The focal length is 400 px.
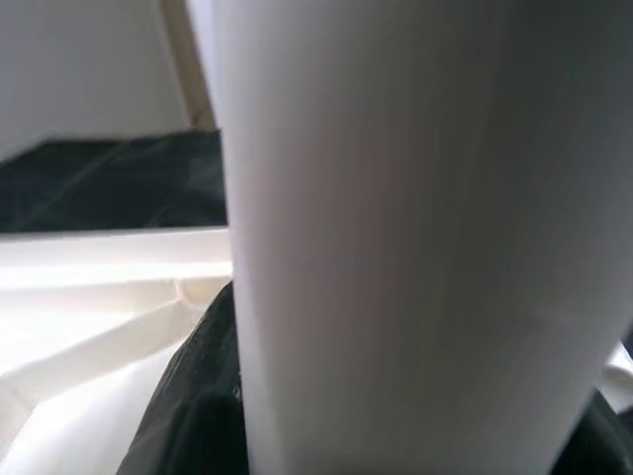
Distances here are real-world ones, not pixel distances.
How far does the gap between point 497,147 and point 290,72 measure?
2.6 centimetres

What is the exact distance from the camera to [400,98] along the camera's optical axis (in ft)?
0.148

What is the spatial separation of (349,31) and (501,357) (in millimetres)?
49

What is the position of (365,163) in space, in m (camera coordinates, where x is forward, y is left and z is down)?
(0.049, -0.006, -0.008)

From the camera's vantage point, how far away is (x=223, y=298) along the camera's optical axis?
0.084 metres

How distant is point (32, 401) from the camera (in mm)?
180

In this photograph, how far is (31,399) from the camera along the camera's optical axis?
18.0cm

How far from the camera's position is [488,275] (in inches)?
2.05

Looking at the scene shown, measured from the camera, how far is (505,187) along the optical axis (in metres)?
0.048

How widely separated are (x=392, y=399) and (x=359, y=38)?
0.167 ft

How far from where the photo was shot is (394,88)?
45mm

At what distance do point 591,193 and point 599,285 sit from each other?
0.015 m

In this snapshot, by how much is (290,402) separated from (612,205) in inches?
2.13

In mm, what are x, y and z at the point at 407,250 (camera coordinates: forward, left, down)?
(51, -12, 3)

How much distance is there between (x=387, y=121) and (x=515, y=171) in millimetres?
16

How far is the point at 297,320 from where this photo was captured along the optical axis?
60 millimetres

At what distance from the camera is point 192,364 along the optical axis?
0.067 meters

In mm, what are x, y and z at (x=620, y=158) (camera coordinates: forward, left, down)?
(47, -36, -9)
